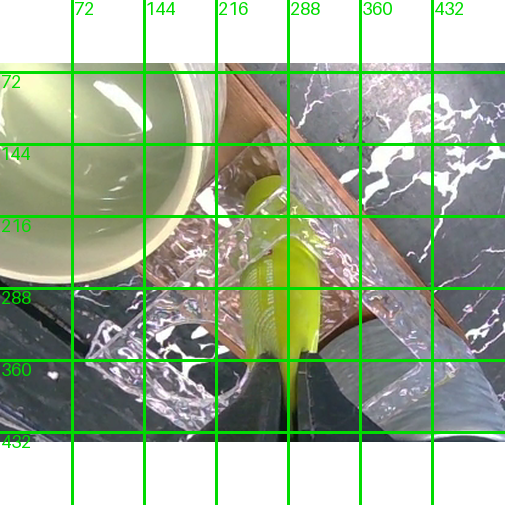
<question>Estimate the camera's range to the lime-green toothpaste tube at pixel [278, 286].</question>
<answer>15.8 cm.</answer>
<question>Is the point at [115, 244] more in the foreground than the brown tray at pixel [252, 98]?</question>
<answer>Yes.</answer>
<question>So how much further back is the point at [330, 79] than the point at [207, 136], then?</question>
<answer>10.0 cm.</answer>
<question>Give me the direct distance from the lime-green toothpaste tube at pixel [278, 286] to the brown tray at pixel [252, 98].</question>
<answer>10.3 cm.</answer>
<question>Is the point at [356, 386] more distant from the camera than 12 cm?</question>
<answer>Yes.</answer>
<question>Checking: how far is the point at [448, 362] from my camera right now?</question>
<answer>19.3 cm.</answer>
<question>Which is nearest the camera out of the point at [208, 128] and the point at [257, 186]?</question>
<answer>The point at [208, 128].</answer>
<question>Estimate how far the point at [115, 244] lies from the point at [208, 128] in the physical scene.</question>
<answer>4.7 cm.</answer>
